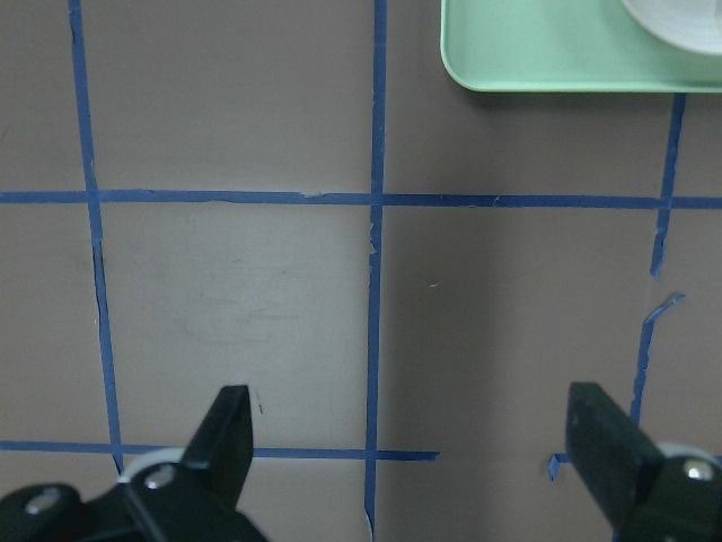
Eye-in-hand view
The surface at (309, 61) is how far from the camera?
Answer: 16.4 in.
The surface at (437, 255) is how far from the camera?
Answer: 17.6 in.
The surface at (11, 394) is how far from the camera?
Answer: 19.0 in.
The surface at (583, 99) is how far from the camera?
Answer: 16.5 in.
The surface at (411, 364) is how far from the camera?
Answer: 18.5 in.
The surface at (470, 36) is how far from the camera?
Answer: 16.1 in.
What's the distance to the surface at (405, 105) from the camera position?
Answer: 16.6 in.
